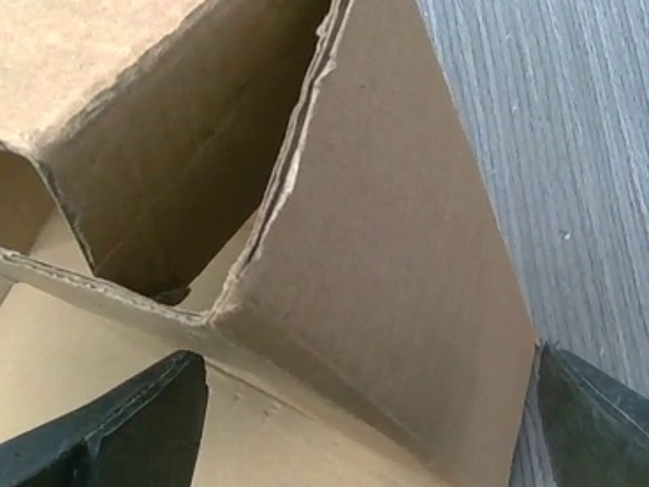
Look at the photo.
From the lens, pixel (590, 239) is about 24 cm away.
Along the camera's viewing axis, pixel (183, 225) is 11 cm out.
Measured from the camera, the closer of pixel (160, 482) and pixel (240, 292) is pixel (240, 292).
